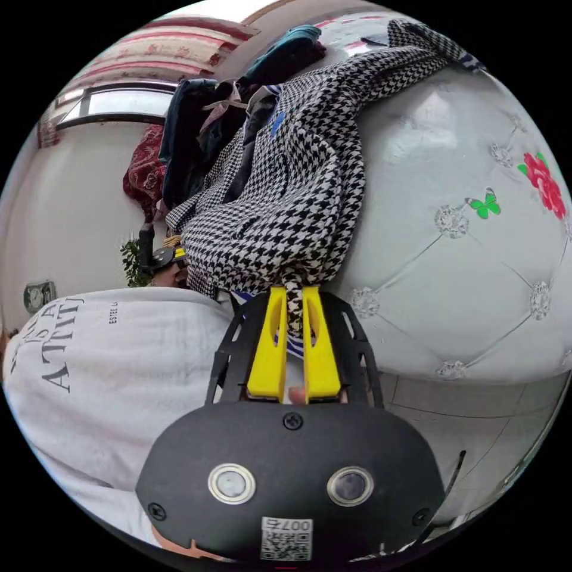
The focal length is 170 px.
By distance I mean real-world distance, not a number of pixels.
What's the straight distance from the spot at pixel (x=354, y=420) over to the spot at pixel (x=369, y=185)? Reply in plain English.
Answer: Going straight from the spot at pixel (x=354, y=420) to the spot at pixel (x=369, y=185) covers 160 millimeters.
Give the 3D distance separating the spot at pixel (x=306, y=411) and the spot at pixel (x=295, y=437). Reply in plain English.
Answer: The 3D distance between the spot at pixel (x=306, y=411) and the spot at pixel (x=295, y=437) comes to 10 millimeters.
If you stretched a string from the spot at pixel (x=215, y=425) straight to the spot at pixel (x=269, y=422), how long would it be? Reply in plain English.
Answer: As the crow flies, the spot at pixel (x=215, y=425) to the spot at pixel (x=269, y=422) is 18 millimeters.
At what distance from the camera does the spot at pixel (x=269, y=422) appear? Reply in plain English.
Answer: From the lens, the spot at pixel (x=269, y=422) is about 44 millimeters away.
the depth at the spot at pixel (x=306, y=411)? Reply in plain English.
Answer: Relative to the camera, the spot at pixel (x=306, y=411) sits at a depth of 47 millimeters.
